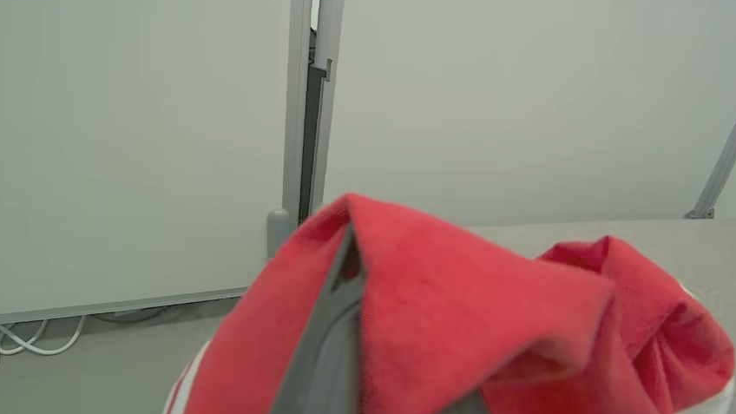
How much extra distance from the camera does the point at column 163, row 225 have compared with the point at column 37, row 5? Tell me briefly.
Approximately 18.0 centimetres.
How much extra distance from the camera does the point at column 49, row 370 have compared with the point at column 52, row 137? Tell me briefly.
Approximately 9.8 centimetres.
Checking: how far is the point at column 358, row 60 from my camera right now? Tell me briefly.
The point at column 358, row 60 sits about 67.2 centimetres away.
